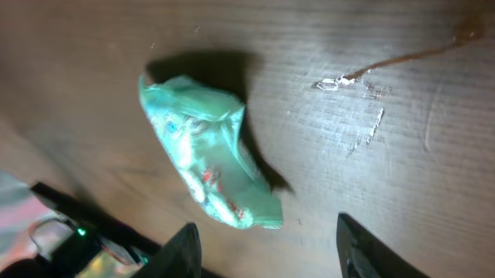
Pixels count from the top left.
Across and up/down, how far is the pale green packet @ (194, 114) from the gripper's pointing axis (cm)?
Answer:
3.3 centimeters to the left, 2.6 centimeters up.
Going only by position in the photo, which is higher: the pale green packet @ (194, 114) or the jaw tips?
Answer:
The pale green packet @ (194, 114).
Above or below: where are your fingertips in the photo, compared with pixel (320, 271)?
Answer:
Above.
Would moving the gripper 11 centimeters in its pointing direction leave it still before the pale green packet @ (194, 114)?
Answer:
No.
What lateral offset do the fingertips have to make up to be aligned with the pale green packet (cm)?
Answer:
3.3 centimeters to the left.
